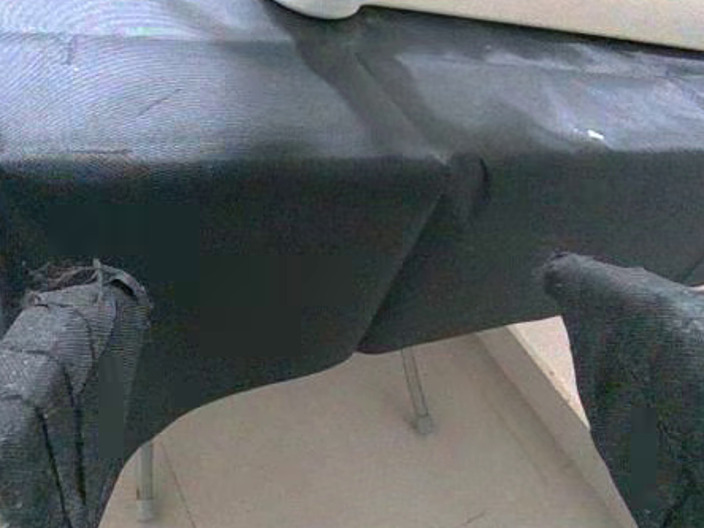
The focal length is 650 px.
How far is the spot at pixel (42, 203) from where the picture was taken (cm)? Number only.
16.1
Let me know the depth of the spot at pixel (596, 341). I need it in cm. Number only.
9.3
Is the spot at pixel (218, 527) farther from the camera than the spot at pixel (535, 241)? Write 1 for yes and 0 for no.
1
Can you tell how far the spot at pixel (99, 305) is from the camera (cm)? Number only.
8.0
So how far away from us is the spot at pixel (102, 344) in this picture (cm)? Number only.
7.7
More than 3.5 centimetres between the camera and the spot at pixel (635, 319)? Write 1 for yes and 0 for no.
1
